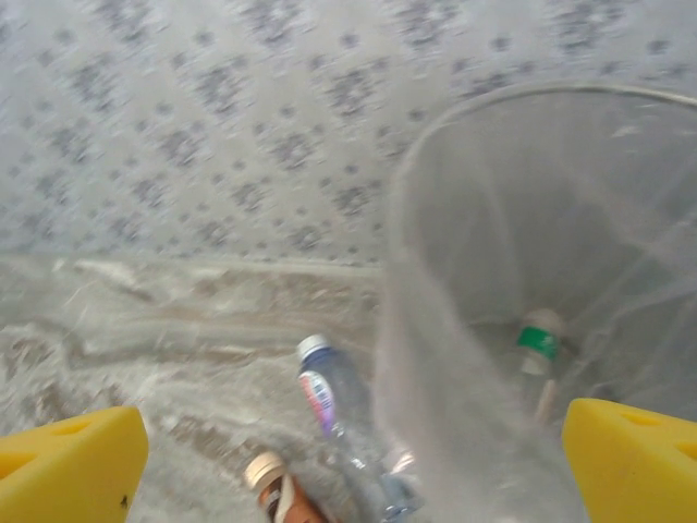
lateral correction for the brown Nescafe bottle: left
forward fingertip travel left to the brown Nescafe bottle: 0.160 m
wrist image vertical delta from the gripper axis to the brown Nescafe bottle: down by 0.253 m
